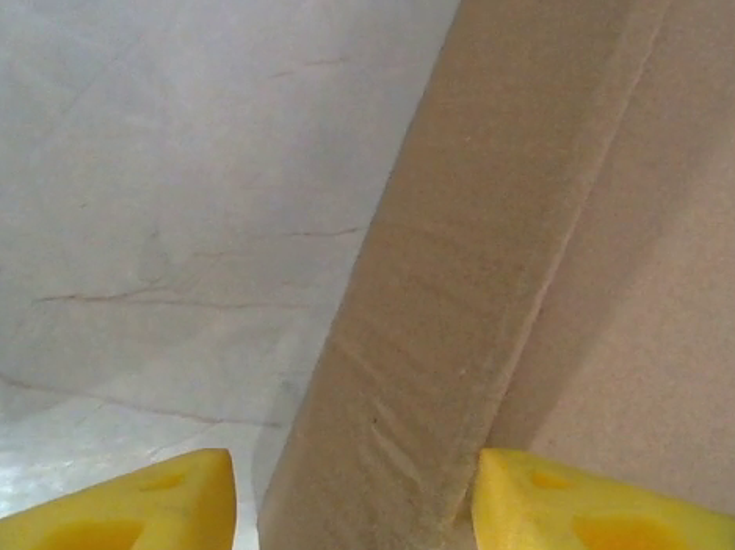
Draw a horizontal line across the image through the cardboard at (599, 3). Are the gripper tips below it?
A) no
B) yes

B)

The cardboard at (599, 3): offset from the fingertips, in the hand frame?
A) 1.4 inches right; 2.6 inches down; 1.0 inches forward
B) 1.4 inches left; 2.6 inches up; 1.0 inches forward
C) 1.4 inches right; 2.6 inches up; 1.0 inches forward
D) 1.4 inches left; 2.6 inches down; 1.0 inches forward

C)

